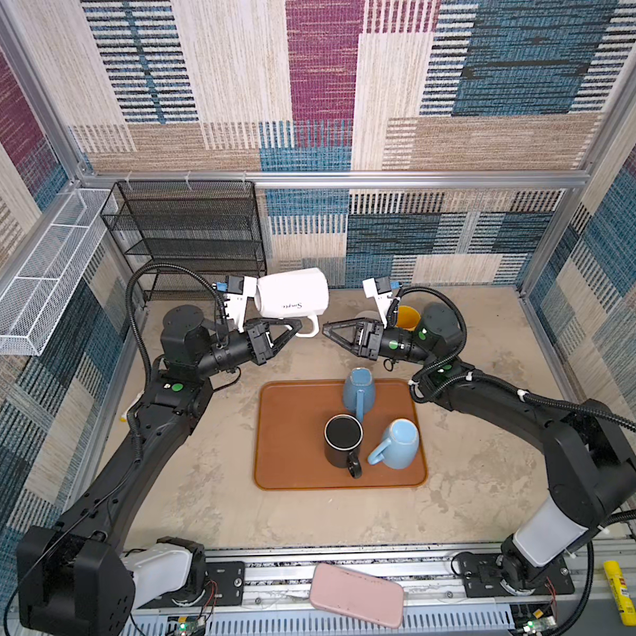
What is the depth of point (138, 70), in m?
0.786
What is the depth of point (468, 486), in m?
0.867
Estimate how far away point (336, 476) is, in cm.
86.5
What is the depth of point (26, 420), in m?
0.787
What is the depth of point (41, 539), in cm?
39.9
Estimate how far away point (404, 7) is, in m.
0.715
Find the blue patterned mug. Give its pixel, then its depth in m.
(360, 394), 0.911 m
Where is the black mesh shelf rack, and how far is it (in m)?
(146, 219), 1.067 m
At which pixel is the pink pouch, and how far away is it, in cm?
(341, 591), 72.3 cm
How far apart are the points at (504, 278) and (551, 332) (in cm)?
21.4
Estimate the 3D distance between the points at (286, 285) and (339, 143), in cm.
43.9
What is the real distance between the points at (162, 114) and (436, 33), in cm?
57.0
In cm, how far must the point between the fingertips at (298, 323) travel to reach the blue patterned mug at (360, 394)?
29.2
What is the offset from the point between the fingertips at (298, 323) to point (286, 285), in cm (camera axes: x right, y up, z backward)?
-1.8, 6.4, 2.6
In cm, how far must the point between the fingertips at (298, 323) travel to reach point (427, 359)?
22.7
